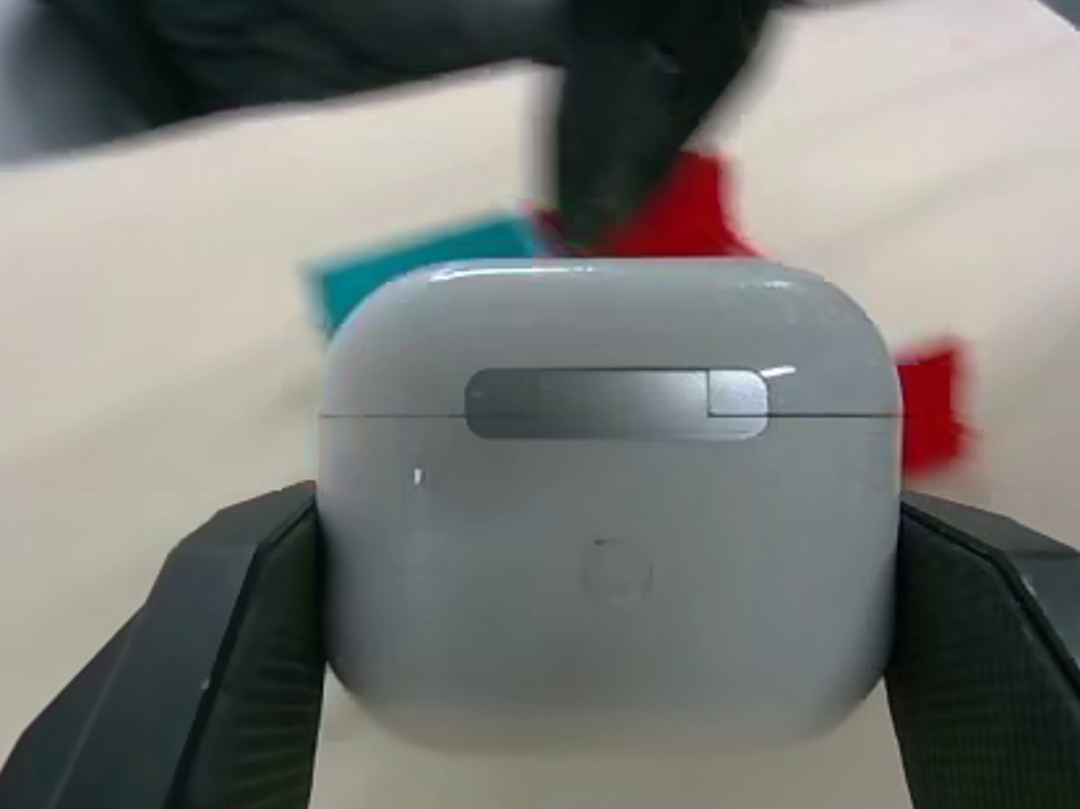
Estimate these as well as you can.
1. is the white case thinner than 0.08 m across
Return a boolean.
true
